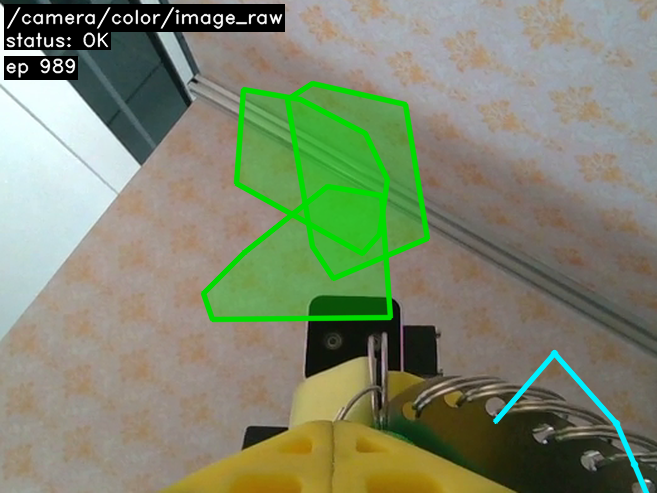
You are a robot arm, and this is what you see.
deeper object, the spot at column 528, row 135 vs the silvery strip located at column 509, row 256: The silvery strip located at column 509, row 256.
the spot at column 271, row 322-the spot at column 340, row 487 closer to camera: The spot at column 340, row 487.
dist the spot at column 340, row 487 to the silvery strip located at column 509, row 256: 78.9 cm.
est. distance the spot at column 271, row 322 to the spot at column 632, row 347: 57.9 cm.
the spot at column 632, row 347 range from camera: 76.3 cm.
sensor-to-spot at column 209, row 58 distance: 85.1 cm.
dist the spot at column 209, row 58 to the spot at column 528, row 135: 55.7 cm.
